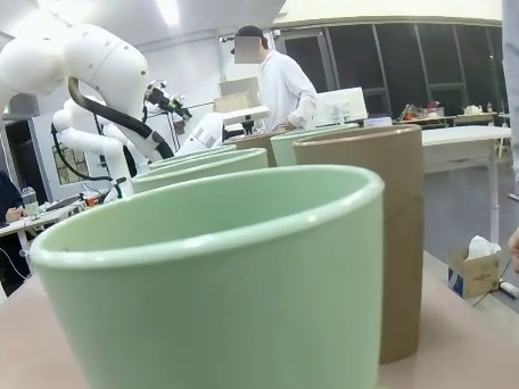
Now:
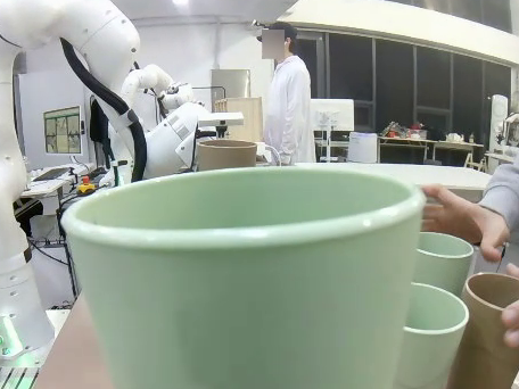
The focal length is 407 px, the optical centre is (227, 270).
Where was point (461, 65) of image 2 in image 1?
[465, 35]
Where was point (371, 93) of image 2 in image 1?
[382, 79]
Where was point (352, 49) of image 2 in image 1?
[354, 39]
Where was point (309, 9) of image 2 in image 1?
[302, 7]
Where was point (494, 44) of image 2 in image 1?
[494, 8]
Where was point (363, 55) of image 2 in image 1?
[366, 42]
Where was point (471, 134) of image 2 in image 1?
[489, 103]
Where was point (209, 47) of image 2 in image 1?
[213, 61]
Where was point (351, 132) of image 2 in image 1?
[364, 120]
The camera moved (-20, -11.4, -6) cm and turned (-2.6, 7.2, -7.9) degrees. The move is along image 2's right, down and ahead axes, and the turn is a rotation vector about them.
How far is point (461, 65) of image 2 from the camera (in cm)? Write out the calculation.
Match in image 1: (465, 35)
Lens distortion: too large to triangulate
Estimated depth ~ 585.9 cm
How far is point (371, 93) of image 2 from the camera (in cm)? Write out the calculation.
Match in image 1: (382, 79)
Lens distortion: too large to triangulate
Estimated depth ~ 610.6 cm
